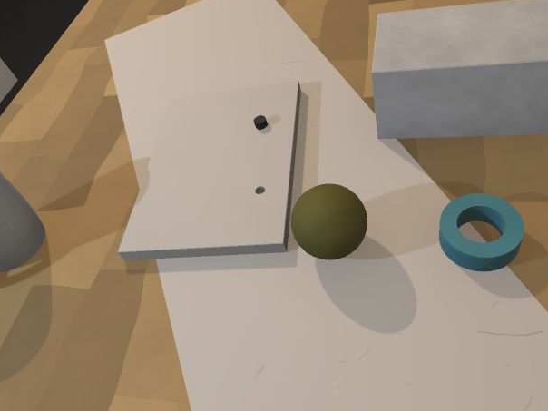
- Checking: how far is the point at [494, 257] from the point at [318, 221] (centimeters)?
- about 12.0 cm
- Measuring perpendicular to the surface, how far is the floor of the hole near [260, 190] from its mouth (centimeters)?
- about 0.8 cm
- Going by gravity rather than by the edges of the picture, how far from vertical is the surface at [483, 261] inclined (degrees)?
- about 1°
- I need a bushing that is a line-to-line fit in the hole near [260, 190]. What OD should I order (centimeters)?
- about 0.9 cm
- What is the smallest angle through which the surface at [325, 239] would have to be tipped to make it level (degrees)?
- about 63°
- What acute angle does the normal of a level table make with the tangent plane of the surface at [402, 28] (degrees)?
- about 90°
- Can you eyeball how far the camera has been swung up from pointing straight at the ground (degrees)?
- about 40°
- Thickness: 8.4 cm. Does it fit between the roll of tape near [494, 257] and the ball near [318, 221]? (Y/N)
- N
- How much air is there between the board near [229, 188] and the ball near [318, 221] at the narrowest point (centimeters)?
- about 1.2 cm
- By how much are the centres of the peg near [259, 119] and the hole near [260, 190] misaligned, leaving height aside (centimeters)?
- about 8.3 cm
